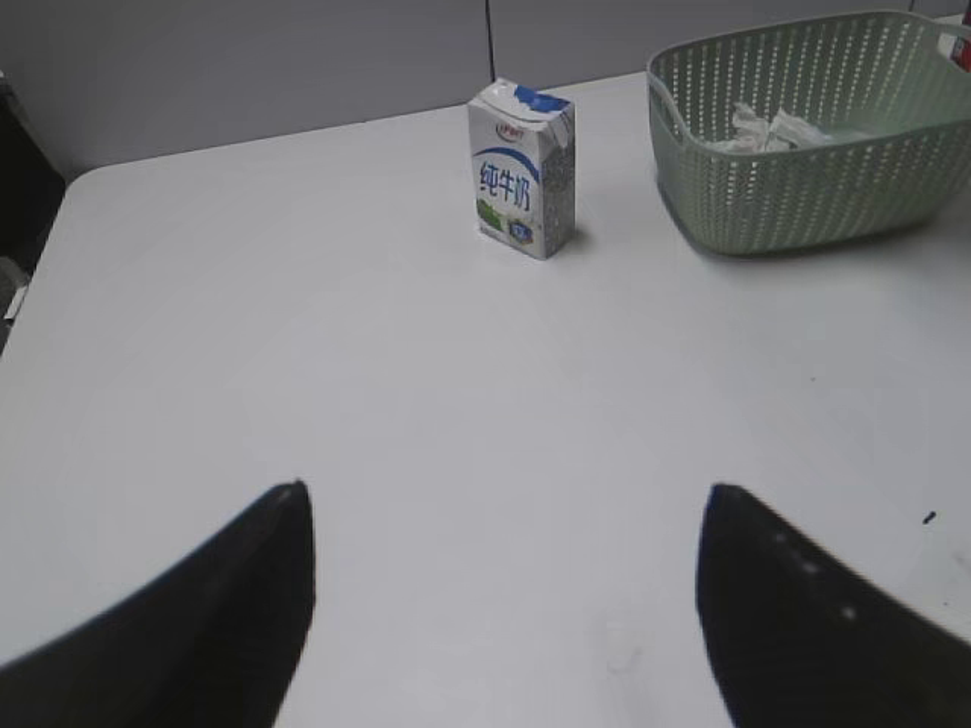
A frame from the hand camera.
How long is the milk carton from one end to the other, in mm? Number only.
114

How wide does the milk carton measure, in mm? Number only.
69

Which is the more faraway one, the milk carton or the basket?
basket

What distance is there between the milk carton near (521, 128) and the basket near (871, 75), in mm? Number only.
312

